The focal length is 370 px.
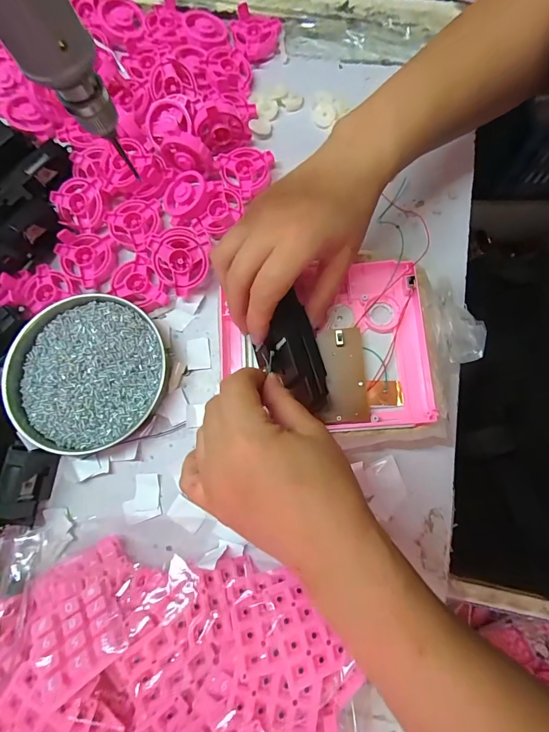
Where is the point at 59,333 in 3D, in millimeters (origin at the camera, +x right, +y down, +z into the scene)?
(-190, -30, 350)

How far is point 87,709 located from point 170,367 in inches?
9.30

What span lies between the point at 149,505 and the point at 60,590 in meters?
0.08

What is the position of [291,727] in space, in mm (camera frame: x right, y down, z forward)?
(12, 229, 236)

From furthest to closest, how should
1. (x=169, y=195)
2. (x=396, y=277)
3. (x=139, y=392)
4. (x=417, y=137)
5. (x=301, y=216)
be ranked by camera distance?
(x=169, y=195) → (x=139, y=392) → (x=396, y=277) → (x=417, y=137) → (x=301, y=216)

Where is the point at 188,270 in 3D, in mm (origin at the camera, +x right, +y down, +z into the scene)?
(-75, -87, 341)

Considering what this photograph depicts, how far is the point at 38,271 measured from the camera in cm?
36.8

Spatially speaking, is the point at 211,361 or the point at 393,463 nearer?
the point at 393,463

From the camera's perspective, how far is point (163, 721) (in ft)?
0.77

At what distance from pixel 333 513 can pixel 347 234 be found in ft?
0.56

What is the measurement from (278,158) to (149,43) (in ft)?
0.63

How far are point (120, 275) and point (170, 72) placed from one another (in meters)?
0.22

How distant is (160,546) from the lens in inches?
12.37

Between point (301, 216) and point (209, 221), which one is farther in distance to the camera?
point (209, 221)

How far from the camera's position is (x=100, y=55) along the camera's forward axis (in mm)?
419

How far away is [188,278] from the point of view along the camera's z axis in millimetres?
343

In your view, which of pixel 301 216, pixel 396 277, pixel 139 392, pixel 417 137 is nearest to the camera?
pixel 301 216

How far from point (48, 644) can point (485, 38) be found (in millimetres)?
495

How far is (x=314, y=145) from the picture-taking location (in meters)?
0.39

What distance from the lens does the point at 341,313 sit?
12.24 inches

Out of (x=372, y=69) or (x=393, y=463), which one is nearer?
(x=393, y=463)

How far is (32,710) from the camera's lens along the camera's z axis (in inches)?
9.32

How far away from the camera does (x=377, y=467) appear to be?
1.008 feet
